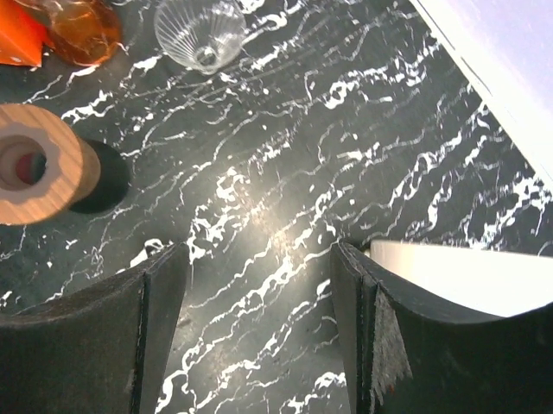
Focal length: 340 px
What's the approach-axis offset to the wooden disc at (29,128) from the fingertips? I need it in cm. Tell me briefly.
14.8cm along the approach axis.

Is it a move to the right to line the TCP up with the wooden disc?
no

